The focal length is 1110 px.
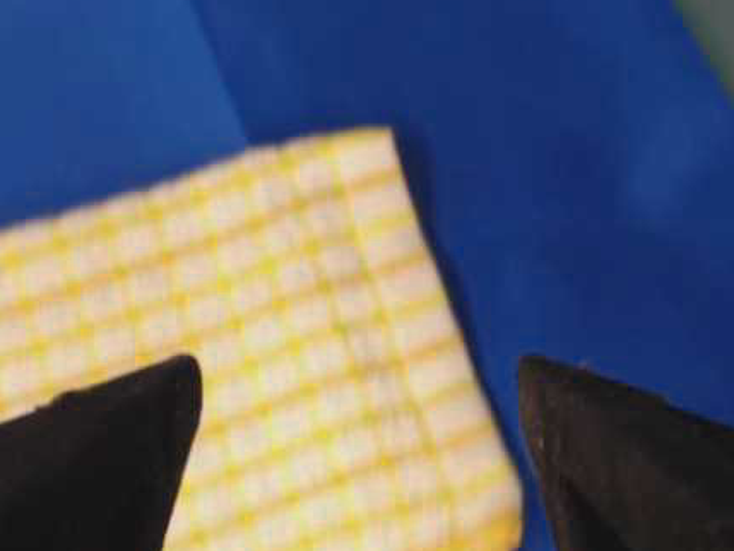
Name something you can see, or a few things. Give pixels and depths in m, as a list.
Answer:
- rectangular thin yellow-and-white checked towel (298, 433): 0.301 m

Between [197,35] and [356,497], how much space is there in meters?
0.155

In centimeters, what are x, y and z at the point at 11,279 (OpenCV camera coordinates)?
(-10.1, 0.1, 31.7)

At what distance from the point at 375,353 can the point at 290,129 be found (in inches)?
3.04

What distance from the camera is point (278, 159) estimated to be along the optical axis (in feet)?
1.090

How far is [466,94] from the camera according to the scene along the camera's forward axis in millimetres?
348

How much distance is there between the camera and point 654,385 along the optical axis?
313 mm

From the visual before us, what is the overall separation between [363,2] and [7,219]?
13.0 centimetres

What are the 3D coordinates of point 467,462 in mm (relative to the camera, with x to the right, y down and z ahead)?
(28, 51, 301)

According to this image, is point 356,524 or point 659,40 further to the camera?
point 659,40

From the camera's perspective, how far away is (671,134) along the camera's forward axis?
1.130 feet

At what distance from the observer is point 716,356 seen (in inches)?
12.46

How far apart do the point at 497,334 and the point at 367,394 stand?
0.042 m

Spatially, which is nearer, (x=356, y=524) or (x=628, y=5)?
(x=356, y=524)

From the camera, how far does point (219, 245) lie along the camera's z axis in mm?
322

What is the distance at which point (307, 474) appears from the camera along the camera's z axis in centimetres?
29.7

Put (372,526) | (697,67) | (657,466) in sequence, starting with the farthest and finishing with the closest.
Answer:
(697,67) > (372,526) > (657,466)

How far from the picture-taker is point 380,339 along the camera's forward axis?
31.3 centimetres
